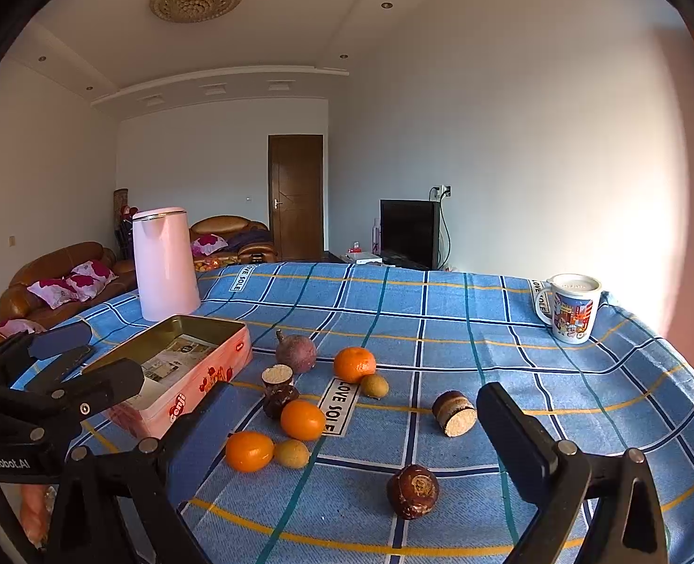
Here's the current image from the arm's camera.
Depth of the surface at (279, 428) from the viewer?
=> 9.4 in
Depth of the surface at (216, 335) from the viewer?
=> 15.2 in
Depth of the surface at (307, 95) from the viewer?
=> 151.9 in
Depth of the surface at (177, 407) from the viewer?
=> 8.7 in
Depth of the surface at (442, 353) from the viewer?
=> 14.4 in
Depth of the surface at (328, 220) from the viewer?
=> 184.4 in
